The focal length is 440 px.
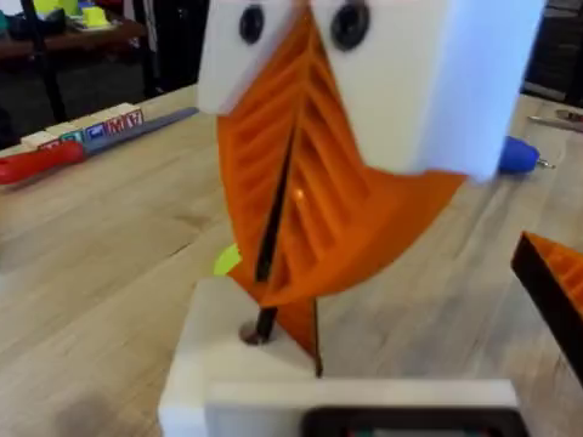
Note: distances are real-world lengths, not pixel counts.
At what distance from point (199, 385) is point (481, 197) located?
501 millimetres

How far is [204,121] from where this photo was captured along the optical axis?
674 mm

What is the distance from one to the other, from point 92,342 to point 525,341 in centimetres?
34.5

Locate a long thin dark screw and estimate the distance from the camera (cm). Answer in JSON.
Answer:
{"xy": [273, 231], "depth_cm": 14.6}

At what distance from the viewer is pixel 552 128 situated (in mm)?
719

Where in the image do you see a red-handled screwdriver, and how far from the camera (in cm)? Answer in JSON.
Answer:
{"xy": [30, 160], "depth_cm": 50.9}

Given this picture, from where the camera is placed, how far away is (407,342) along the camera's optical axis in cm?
35.2

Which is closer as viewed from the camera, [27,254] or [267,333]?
[267,333]

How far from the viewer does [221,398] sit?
9.8 centimetres

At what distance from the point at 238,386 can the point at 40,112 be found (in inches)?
124.05

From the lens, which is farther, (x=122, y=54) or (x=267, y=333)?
(x=122, y=54)

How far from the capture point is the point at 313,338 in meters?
0.16

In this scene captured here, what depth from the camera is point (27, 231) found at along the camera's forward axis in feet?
1.47

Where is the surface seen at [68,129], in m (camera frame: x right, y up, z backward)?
(-0.279, 0.112, -0.570)

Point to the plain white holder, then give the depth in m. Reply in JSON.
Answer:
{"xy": [237, 357], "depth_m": 0.126}

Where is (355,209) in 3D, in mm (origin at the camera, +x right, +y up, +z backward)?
(17, 2, -114)

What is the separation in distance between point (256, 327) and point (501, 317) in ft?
0.98

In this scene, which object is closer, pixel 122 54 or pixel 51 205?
pixel 51 205

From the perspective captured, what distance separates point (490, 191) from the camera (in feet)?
1.80

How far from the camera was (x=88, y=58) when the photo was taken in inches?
131.76
